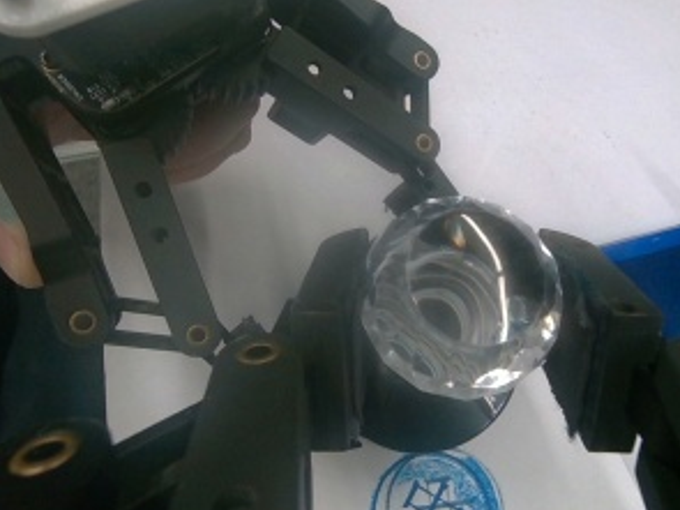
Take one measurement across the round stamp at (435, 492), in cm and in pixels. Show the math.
Physical size ~ 4.2 cm
Opposite edges: (374, 492), (496, 492)
Size in the image = 496 - 374 = 122 px
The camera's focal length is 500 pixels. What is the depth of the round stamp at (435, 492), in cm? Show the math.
Distance = focal length * physical size / size in the image = 500 * 4.2 / 122 = 17.2 cm
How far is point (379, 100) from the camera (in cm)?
12.7
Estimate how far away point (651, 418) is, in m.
0.073
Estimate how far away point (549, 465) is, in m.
0.179
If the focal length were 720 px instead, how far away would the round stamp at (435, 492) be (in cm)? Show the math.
Distance = focal length * physical size / size in the image = 720 * 4.2 / 122 = 24.8 cm
